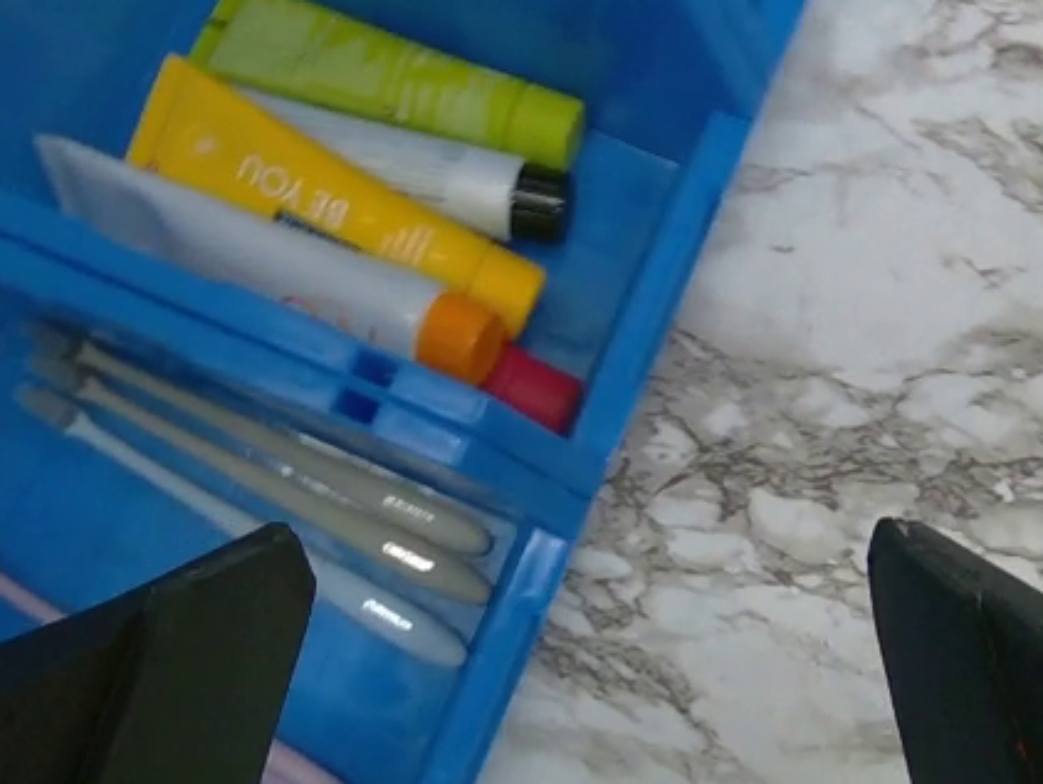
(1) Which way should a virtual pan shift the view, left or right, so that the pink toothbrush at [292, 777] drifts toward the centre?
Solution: left
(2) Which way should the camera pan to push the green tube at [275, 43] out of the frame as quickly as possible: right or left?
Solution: right
